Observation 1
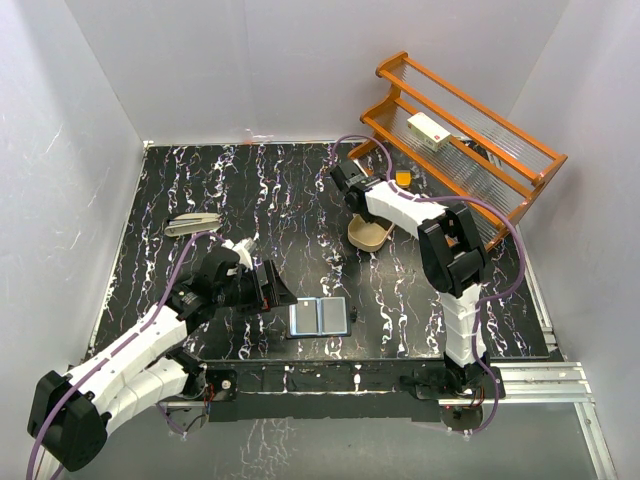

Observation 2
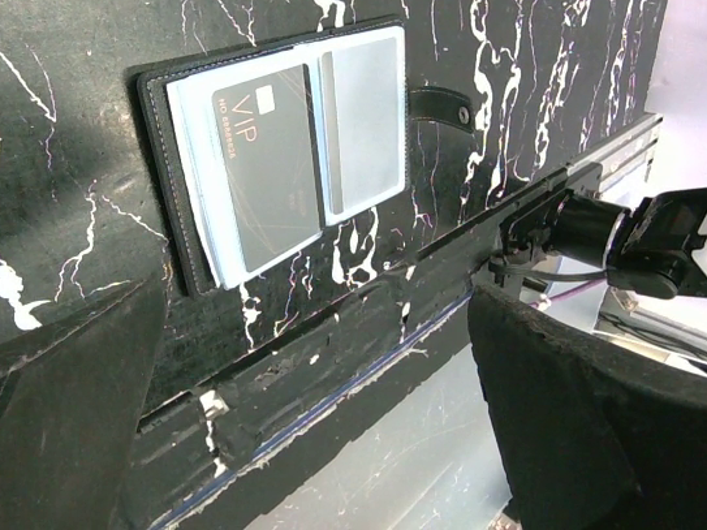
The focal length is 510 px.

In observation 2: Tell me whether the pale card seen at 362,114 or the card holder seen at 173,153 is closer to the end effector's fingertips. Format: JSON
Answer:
{"value": "card holder"}
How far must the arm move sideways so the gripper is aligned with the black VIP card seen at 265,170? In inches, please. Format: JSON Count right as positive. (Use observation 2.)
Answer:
{"right_in": -0.9}
